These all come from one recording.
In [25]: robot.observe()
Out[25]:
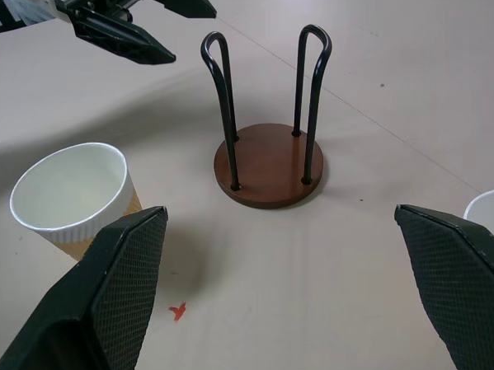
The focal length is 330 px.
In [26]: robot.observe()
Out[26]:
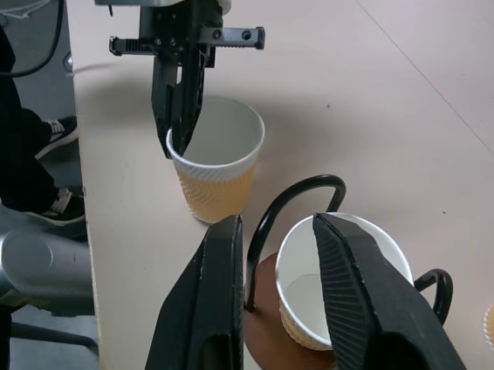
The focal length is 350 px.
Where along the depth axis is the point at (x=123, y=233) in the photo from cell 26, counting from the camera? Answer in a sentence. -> The camera sees the point at (x=123, y=233) in the photo from cell 26 at a depth of 11.8 inches.
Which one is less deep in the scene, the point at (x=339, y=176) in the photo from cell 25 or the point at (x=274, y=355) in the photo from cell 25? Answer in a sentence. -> Between the point at (x=339, y=176) in the photo from cell 25 and the point at (x=274, y=355) in the photo from cell 25, the one more in the foreground is the point at (x=274, y=355) in the photo from cell 25.
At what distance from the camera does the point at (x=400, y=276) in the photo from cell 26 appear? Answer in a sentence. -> The distance between the lens and the point at (x=400, y=276) in the photo from cell 26 is 2.7 inches.
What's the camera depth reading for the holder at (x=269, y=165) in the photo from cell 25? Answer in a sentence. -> The holder at (x=269, y=165) in the photo from cell 25 lies at roughly 12.3 inches from the camera.
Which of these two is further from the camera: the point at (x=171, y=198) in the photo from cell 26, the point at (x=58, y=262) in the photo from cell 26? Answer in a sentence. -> Out of the point at (x=171, y=198) in the photo from cell 26 and the point at (x=58, y=262) in the photo from cell 26, the one further from the camera is the point at (x=58, y=262) in the photo from cell 26.
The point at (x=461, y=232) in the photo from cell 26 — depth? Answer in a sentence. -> The point at (x=461, y=232) in the photo from cell 26 is at a depth of 11.9 inches.
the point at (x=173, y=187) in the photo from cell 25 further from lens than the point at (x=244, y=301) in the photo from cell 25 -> Yes.
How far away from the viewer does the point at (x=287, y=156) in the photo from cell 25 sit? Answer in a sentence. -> The point at (x=287, y=156) in the photo from cell 25 sits 12.6 inches from the camera.
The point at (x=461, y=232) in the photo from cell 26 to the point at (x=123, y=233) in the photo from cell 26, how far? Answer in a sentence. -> From the point at (x=461, y=232) in the photo from cell 26 to the point at (x=123, y=233) in the photo from cell 26 it is 11.6 inches.
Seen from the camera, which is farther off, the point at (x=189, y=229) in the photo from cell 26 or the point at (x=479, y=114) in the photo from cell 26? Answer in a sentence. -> Of the two, the point at (x=189, y=229) in the photo from cell 26 and the point at (x=479, y=114) in the photo from cell 26, the farther is the point at (x=479, y=114) in the photo from cell 26.
